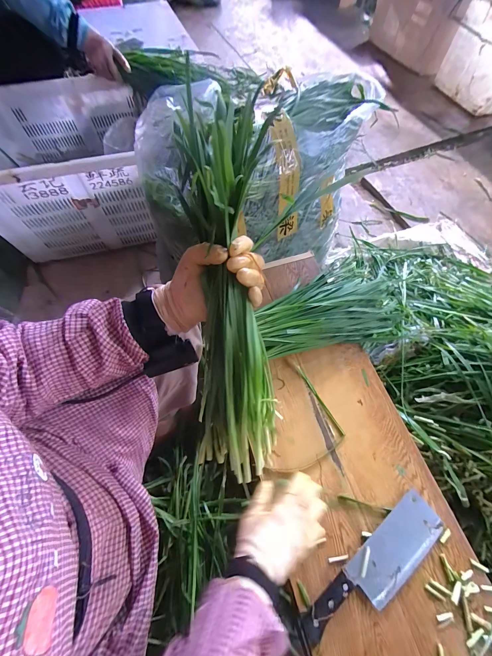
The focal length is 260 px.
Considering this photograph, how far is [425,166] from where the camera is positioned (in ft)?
4.056

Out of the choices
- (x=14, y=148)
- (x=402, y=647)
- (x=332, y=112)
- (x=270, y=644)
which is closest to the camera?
(x=270, y=644)

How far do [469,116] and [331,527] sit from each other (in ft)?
6.733

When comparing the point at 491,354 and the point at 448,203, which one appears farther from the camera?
the point at 448,203

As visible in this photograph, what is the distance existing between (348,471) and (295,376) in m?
0.197

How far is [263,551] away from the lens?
35.3 centimetres

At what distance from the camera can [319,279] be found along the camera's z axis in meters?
0.640

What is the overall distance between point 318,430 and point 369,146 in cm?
139.0

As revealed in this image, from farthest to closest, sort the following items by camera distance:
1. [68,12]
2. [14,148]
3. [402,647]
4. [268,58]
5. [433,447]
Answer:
1. [268,58]
2. [14,148]
3. [68,12]
4. [433,447]
5. [402,647]

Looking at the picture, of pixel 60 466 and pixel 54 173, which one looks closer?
pixel 60 466

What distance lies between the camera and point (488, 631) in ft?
1.267

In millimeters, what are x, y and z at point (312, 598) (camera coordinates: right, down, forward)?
(102, 415, 405)

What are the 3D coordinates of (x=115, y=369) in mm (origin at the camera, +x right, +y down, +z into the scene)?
(-166, 52, 334)

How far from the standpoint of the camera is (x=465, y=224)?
1088 millimetres

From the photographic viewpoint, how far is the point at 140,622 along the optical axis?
0.291 metres

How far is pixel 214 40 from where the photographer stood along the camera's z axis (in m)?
1.739

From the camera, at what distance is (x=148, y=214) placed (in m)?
0.881

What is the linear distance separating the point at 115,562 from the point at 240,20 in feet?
8.608

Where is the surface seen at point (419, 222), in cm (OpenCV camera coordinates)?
(70.1, -42.4, 106.5)

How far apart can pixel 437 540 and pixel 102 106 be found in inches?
58.10

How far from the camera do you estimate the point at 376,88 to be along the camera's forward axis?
0.648m

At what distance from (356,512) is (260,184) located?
655 millimetres

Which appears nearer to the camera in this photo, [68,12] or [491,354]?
[491,354]
